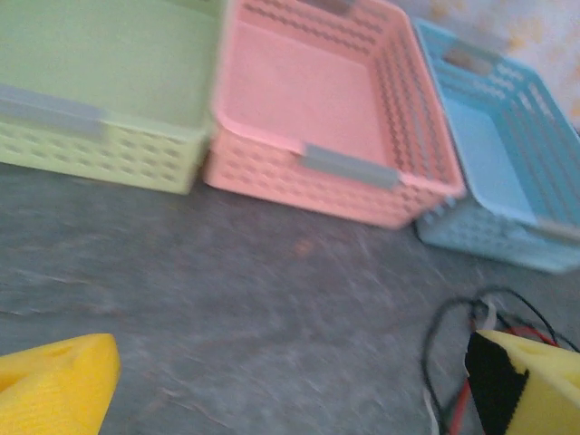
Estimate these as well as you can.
(1) Can you tell me which way the gripper should slide sideways to avoid the pink basket located at [329, 113]?
Solution: Left
(2) To bring the pink basket located at [329, 113] to the green basket located at [107, 79], should the robot move it toward the left or the right side of the image?
Solution: Left
